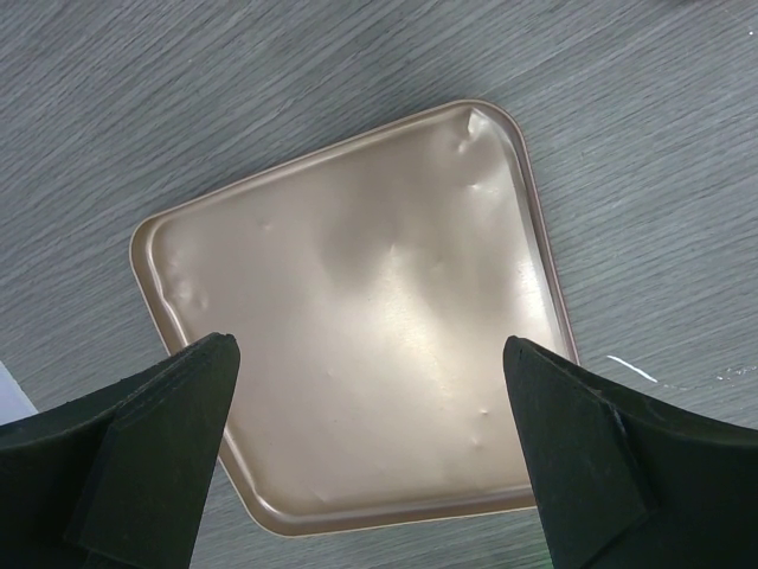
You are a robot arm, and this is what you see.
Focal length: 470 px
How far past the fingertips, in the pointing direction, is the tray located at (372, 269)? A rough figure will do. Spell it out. six centimetres
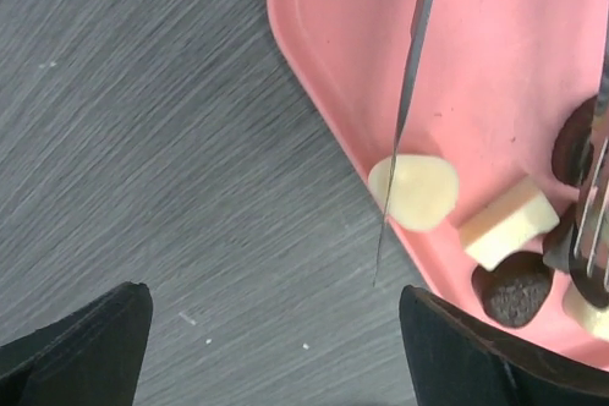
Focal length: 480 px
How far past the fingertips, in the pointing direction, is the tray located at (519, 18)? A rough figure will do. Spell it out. nine centimetres
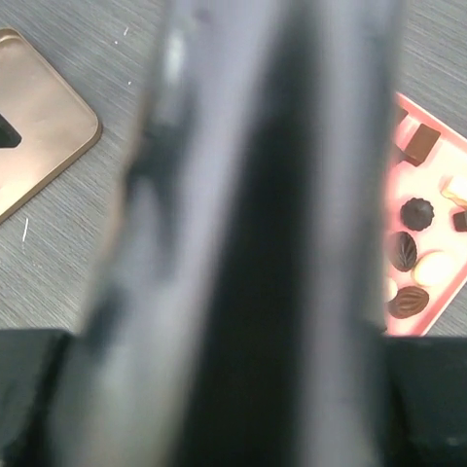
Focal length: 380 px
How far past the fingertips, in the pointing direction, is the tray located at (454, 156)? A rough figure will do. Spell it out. twenty-one centimetres
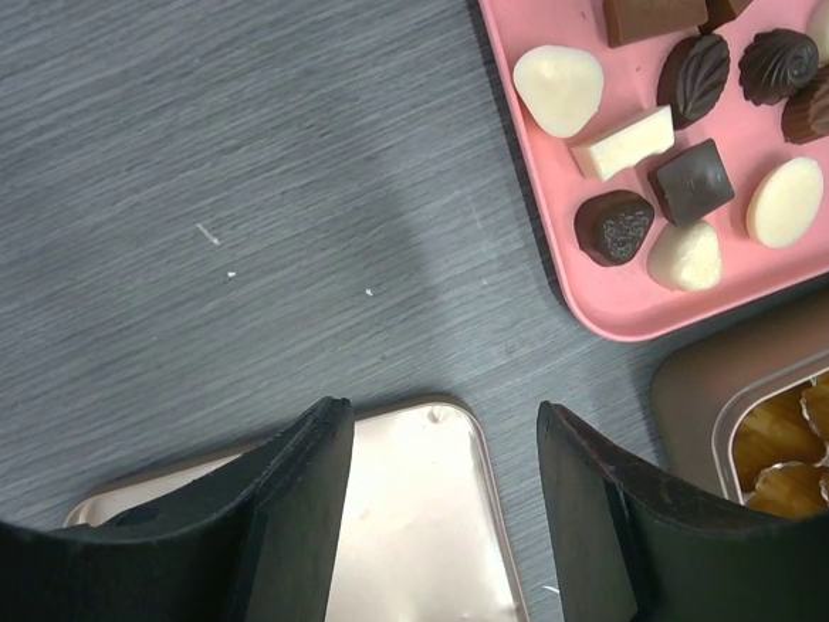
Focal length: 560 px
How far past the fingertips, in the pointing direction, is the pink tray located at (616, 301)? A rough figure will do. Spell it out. nine centimetres
